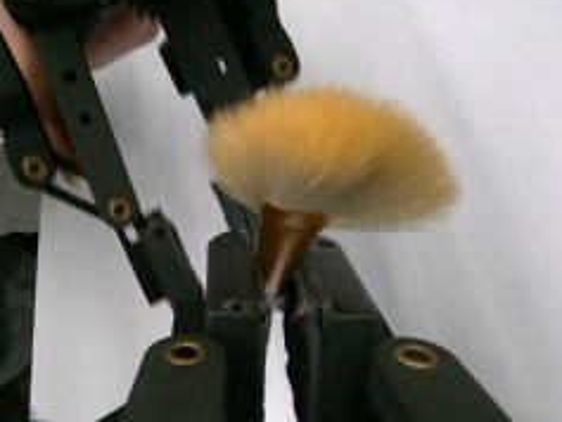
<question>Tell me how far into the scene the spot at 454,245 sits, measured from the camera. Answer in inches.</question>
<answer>It's 10.1 in away.</answer>
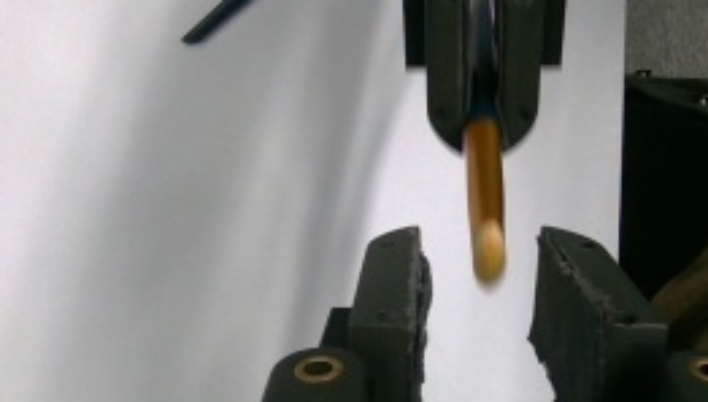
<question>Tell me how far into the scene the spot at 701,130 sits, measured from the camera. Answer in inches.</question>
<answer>It's 14.3 in away.</answer>
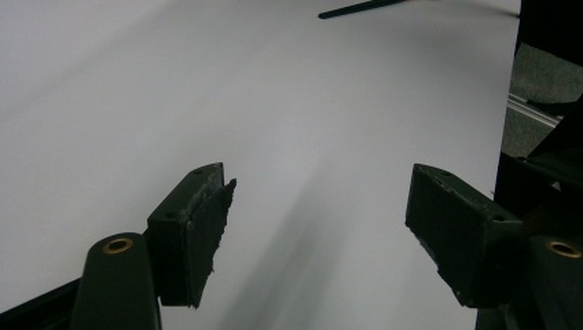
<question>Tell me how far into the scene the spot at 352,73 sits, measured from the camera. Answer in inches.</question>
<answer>It's 9.9 in away.</answer>
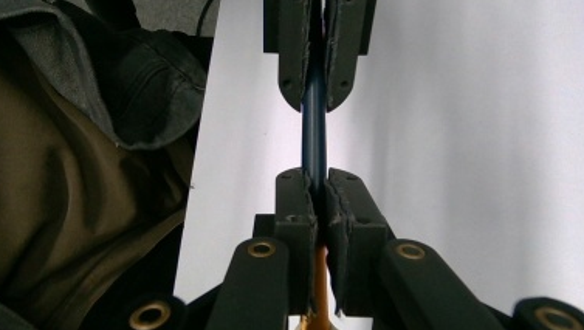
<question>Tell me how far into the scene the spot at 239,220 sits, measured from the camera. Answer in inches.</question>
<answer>It's 8.2 in away.</answer>
